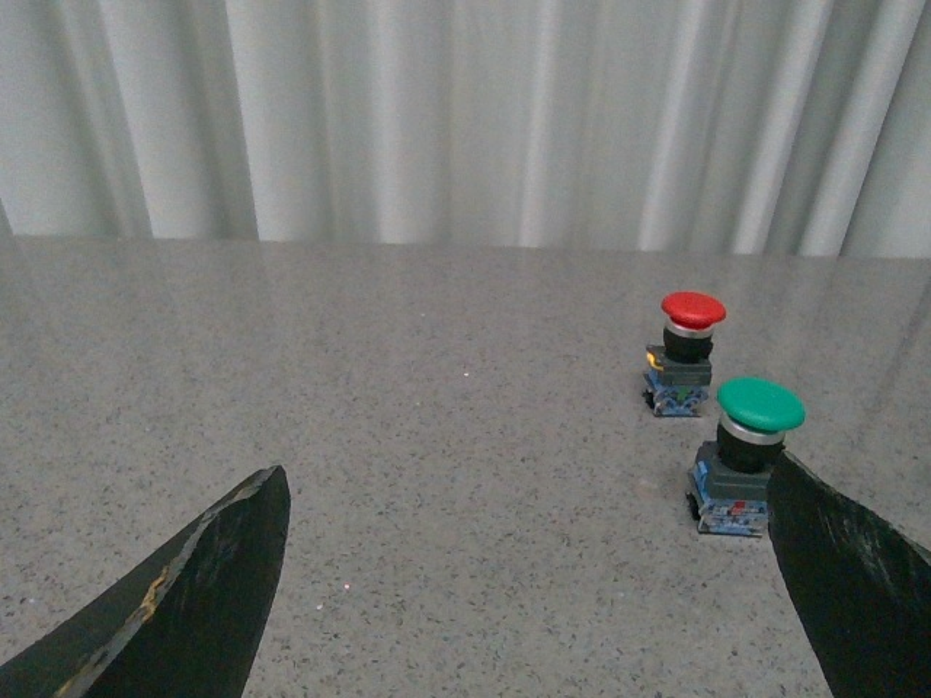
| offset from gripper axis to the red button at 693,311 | Right 12.5 cm, then down 7.7 cm |
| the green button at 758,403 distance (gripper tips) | 19.5 cm |
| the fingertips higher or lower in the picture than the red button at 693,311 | Lower |
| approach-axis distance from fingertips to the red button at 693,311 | 23.0 cm |
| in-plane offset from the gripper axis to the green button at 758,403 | Right 12.1 cm, then down 7.6 cm |
